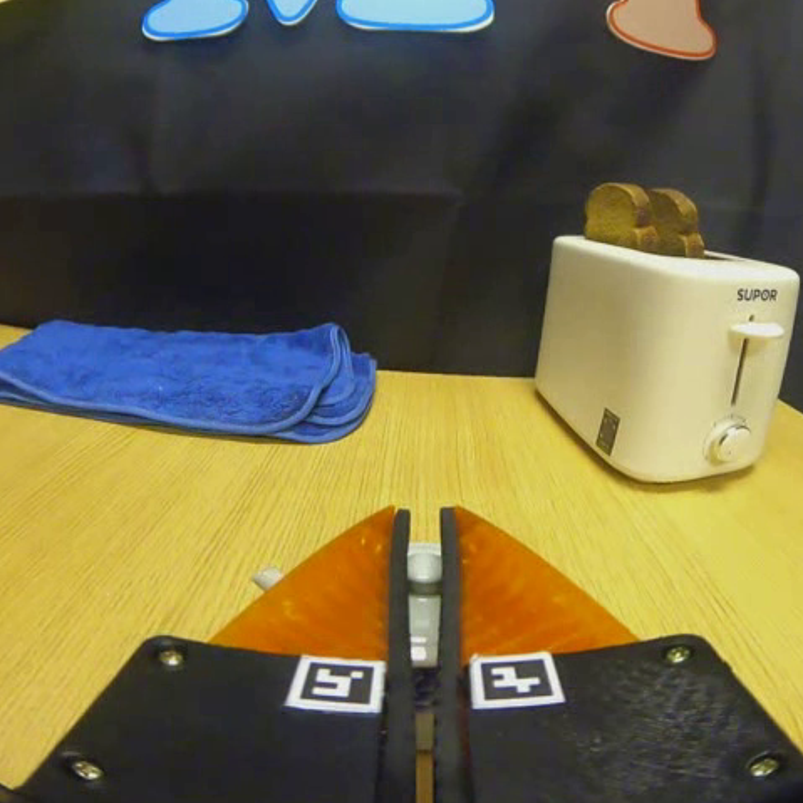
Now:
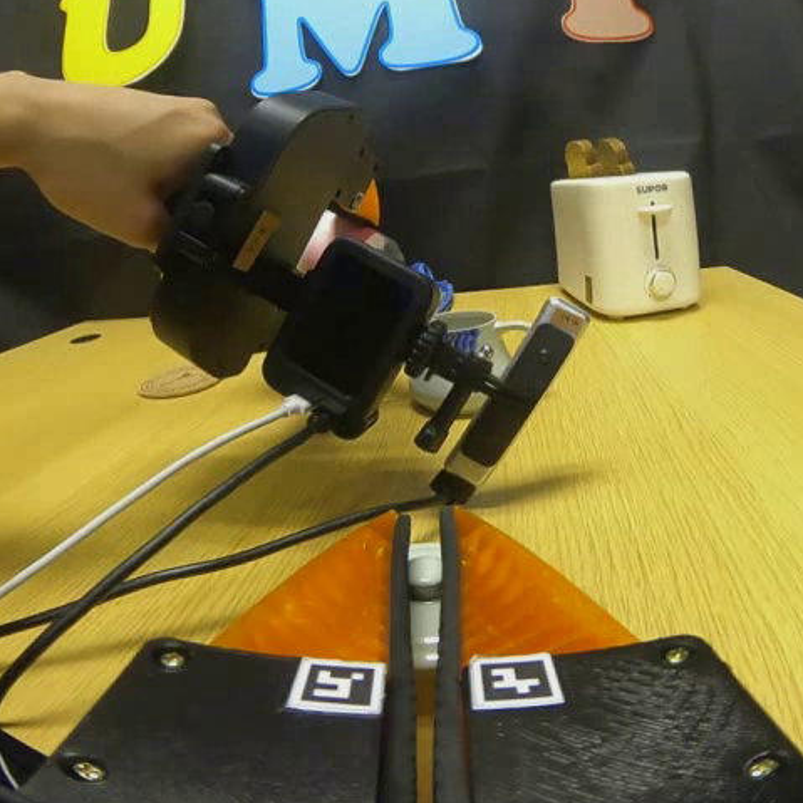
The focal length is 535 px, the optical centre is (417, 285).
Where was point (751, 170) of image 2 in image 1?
[799, 257]
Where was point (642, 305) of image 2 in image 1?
[690, 470]
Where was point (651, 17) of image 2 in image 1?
[715, 35]
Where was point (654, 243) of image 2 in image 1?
[735, 380]
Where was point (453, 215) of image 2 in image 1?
[397, 259]
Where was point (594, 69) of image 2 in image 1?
[629, 82]
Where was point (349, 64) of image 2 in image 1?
[290, 8]
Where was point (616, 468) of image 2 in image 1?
out of view
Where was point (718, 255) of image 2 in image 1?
hidden
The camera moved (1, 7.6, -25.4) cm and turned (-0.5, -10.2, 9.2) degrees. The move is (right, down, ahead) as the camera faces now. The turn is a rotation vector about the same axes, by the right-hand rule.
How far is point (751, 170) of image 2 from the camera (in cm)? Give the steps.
In image 1: (799, 257)
Lens distortion: too large to triangulate
Estimated depth ~ 66.6 cm
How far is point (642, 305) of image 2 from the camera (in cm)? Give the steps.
In image 1: (690, 470)
Lens distortion: too large to triangulate
Estimated depth ~ 51.0 cm
